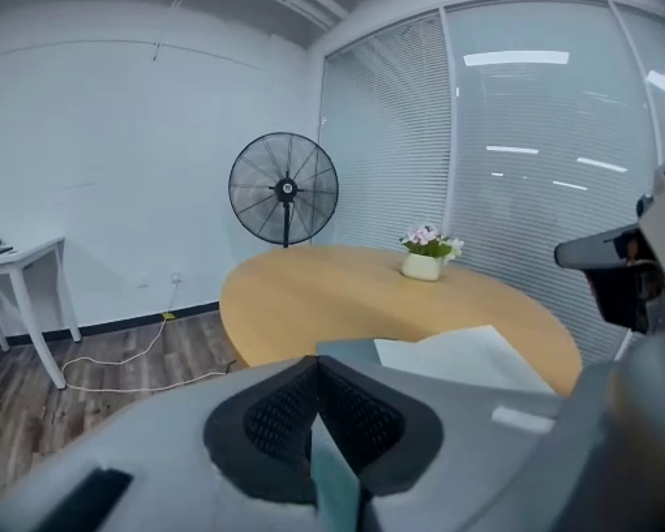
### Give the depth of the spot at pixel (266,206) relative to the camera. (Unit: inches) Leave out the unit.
51.0

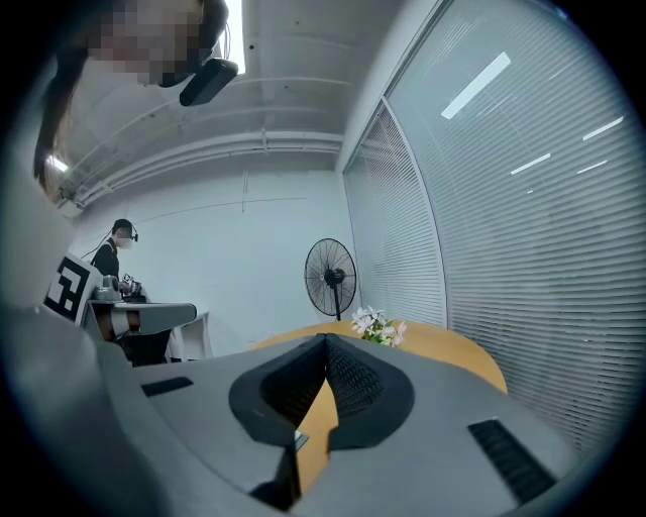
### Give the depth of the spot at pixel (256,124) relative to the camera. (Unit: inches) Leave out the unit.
71.2

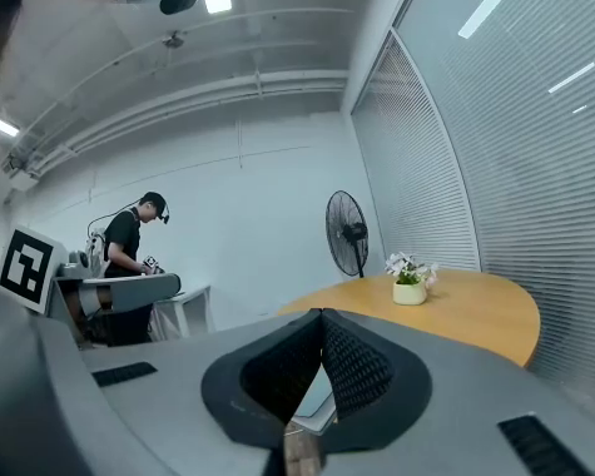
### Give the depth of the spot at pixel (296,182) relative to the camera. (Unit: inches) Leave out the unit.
82.5

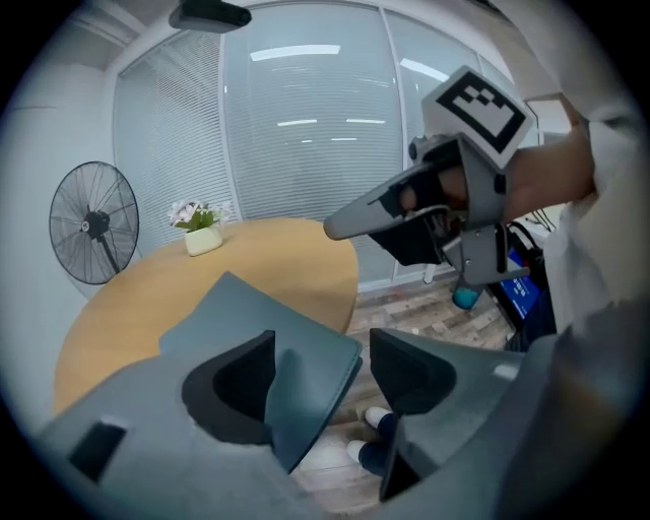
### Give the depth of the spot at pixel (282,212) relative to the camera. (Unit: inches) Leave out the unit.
36.8

